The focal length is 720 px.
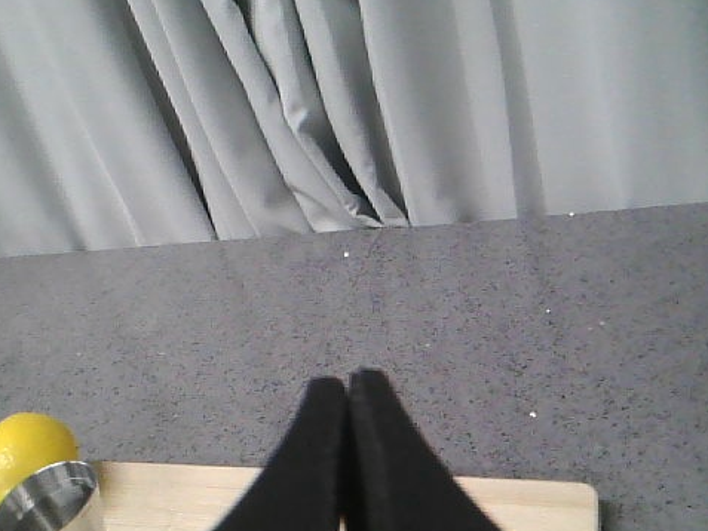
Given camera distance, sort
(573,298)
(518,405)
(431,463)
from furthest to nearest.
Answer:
(573,298) > (518,405) > (431,463)

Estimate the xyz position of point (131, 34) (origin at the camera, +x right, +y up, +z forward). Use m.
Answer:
(-0.229, 0.237, 0.740)

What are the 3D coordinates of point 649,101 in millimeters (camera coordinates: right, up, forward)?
(243, 135, 597)

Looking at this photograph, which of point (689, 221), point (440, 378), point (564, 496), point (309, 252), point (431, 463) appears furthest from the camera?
point (309, 252)

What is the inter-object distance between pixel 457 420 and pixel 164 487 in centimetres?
19.6

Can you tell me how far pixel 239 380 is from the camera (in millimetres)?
590

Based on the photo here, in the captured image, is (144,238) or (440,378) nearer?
(440,378)

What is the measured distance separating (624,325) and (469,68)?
27.1 cm

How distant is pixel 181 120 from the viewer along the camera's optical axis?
0.741 m

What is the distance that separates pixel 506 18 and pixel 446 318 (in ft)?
0.877

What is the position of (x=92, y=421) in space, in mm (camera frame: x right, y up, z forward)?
(-210, -125, 594)

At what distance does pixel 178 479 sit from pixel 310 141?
13.28 inches

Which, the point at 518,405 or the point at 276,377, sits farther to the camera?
the point at 276,377

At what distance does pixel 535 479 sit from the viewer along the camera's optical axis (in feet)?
1.416

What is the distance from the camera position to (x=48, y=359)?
0.697 meters

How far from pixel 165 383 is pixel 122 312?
156 mm

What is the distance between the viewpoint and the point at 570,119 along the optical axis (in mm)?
644

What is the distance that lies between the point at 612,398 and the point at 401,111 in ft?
1.041

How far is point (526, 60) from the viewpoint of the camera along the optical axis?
2.083 feet

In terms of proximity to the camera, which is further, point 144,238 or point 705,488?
point 144,238

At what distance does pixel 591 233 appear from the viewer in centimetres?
63.4

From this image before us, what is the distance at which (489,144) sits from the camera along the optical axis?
0.684 meters

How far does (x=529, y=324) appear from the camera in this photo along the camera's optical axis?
553 mm
